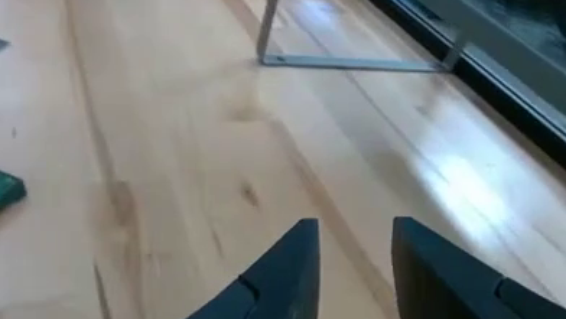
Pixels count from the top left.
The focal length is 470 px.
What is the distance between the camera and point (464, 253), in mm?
Point (464, 253) sits about 83 mm away.
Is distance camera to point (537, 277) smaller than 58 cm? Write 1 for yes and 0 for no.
1
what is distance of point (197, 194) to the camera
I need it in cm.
Roughly 25.9 cm from the viewpoint.
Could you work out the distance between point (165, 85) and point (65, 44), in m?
About 0.079 m.
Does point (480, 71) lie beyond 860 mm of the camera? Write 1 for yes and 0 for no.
0
